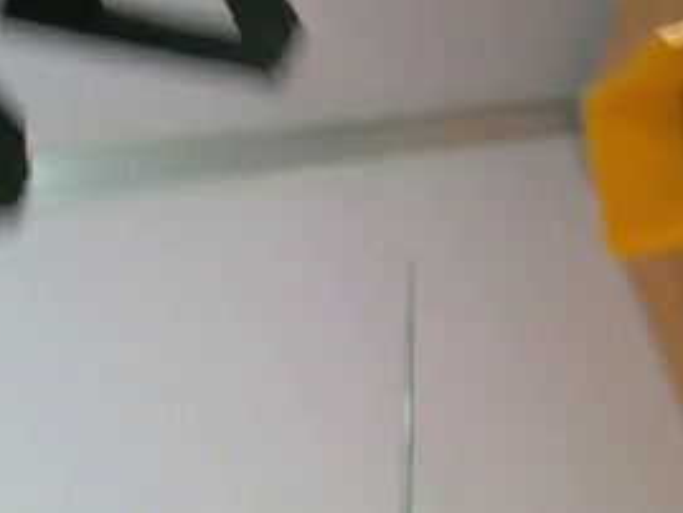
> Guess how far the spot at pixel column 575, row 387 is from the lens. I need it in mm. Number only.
806
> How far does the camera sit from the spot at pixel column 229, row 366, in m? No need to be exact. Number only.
0.82
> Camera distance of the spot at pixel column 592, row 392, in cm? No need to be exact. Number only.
80
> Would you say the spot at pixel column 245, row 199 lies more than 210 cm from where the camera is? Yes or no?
No
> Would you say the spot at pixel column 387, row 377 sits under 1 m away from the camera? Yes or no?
Yes
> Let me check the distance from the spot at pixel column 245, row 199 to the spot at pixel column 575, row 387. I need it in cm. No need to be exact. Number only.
35
